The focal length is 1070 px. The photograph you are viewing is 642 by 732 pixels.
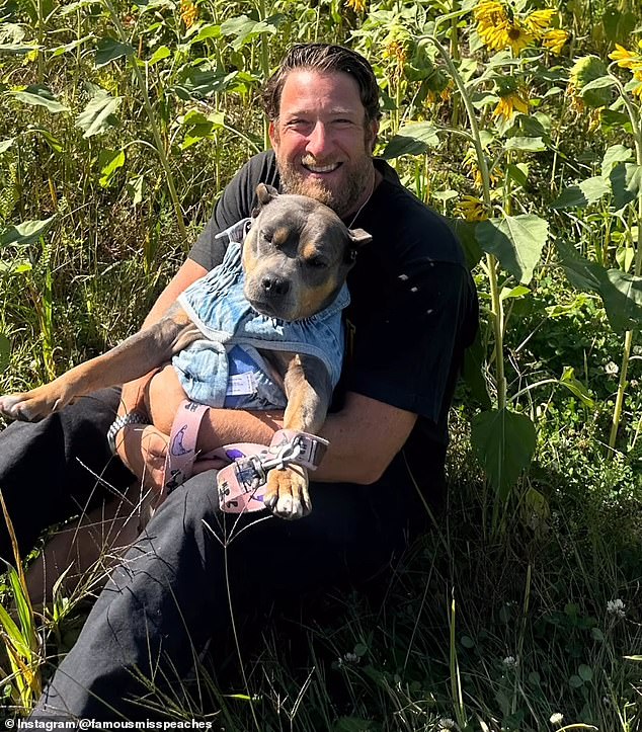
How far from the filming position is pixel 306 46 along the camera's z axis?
3.09m

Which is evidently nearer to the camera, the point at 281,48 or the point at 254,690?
the point at 254,690

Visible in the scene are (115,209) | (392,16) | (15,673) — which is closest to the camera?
(15,673)

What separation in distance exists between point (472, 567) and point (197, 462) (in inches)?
37.5

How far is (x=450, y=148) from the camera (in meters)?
5.00

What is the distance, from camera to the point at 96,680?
243 centimetres

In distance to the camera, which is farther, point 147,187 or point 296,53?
point 147,187

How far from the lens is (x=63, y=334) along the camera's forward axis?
162 inches

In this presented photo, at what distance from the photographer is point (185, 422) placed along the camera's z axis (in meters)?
2.75

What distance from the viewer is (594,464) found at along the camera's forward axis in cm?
364

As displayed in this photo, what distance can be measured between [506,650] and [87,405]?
4.49ft

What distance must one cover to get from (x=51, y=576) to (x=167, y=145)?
2.06 m

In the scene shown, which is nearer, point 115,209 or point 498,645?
point 498,645

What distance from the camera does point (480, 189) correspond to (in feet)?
14.8

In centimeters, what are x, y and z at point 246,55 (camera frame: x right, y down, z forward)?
(-36, -152, 522)

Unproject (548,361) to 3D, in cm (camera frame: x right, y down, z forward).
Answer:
(86, -2, 405)

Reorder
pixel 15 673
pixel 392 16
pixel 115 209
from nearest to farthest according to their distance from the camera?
pixel 15 673 → pixel 392 16 → pixel 115 209

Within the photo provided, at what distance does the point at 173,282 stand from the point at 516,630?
1.43m

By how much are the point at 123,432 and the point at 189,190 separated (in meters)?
1.91

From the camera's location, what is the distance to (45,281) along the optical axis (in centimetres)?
410

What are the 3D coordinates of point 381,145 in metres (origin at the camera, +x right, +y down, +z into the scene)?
(0.22, -0.81, 3.93)

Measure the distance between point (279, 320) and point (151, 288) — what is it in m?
1.63

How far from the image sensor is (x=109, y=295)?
14.0ft
